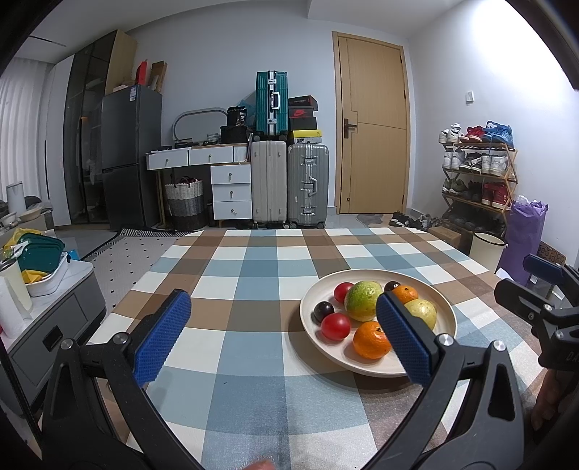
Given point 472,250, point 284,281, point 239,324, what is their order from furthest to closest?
1. point 472,250
2. point 284,281
3. point 239,324

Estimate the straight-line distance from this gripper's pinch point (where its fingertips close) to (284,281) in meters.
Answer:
0.317

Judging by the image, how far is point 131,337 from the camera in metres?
0.064

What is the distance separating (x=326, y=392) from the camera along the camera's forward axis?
195 mm

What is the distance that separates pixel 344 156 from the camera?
9.221 ft

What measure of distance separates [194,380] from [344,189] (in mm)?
2997

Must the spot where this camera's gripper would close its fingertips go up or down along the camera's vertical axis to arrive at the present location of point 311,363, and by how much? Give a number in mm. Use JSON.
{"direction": "down", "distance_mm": 137}

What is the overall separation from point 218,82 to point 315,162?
1.683 m

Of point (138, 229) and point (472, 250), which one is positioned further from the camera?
point (138, 229)

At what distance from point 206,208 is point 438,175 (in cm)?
291.4

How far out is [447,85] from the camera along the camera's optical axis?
1.737m

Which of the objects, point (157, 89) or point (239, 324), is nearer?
point (239, 324)

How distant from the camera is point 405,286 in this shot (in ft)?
1.035

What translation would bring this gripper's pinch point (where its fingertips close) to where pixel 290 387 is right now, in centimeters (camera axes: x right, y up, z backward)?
(0.9, -14.8, -7.3)

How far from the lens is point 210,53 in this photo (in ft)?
7.309

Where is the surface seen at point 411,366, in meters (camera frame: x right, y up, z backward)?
(0.052, -0.057, -0.066)

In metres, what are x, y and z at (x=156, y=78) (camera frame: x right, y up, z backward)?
(-1.760, 2.057, -2.213)

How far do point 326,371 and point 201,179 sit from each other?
100.21 inches

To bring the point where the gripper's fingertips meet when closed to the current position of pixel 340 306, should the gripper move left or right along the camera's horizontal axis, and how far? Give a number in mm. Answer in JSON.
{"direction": "right", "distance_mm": 95}

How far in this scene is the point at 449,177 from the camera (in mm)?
1859

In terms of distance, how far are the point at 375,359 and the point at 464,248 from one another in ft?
6.535

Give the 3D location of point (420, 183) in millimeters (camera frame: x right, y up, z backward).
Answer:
(1946, 614, -2688)

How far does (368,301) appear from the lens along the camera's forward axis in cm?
27.9

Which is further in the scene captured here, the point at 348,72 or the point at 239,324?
the point at 348,72

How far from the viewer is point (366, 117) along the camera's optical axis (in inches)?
103.67

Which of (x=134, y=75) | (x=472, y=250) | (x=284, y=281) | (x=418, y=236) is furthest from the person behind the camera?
(x=134, y=75)

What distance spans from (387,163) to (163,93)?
3.317 meters
